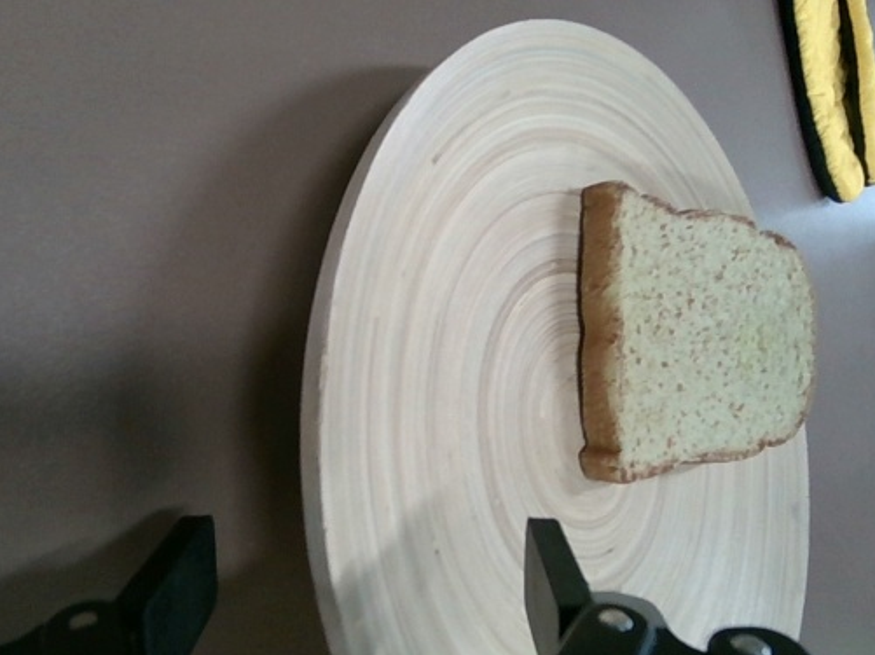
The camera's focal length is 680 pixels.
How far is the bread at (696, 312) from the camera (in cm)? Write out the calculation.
Real size ≈ 10.7 cm
Opposite edges: (696, 211), (698, 461)
Size in pixels = √((698 - 696)² + (461 - 211)²) = 250 px
Depth = focal length × real size / size in pixels = 680 × 10.7 / 250 = 29.1 cm
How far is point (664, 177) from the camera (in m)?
0.305
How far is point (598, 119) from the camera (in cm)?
27.4
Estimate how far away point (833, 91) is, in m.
0.596
